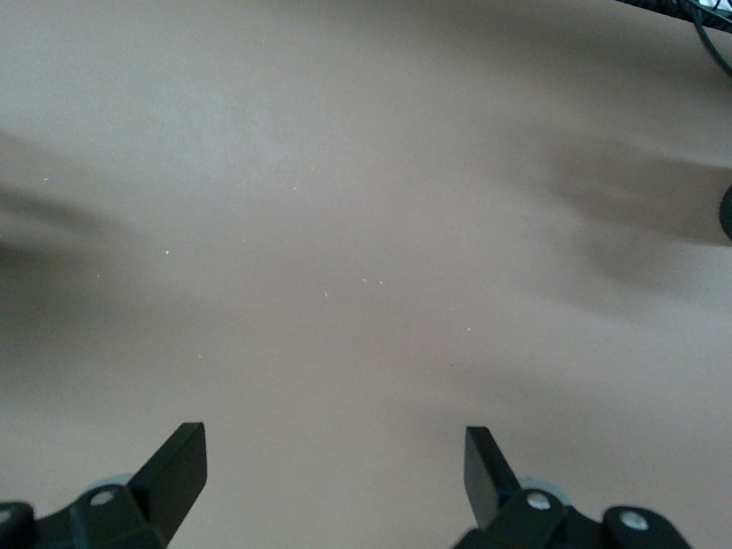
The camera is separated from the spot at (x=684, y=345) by 57cm.
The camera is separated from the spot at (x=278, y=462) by 61cm.
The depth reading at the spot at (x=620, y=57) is 54cm.
